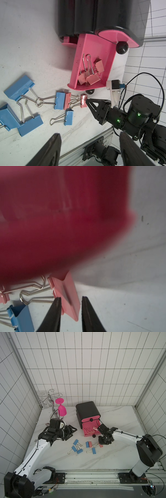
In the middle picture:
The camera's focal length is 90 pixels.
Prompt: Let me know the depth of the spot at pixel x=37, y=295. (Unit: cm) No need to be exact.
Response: about 12 centimetres

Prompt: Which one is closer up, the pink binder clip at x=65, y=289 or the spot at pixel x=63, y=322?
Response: the pink binder clip at x=65, y=289

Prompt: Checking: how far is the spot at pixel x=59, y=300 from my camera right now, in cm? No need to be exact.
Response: about 9 centimetres

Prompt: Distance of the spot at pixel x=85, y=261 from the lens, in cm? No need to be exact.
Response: about 10 centimetres

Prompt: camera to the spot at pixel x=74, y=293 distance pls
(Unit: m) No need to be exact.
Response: about 0.11 metres

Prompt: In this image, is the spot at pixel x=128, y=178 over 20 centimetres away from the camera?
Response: no

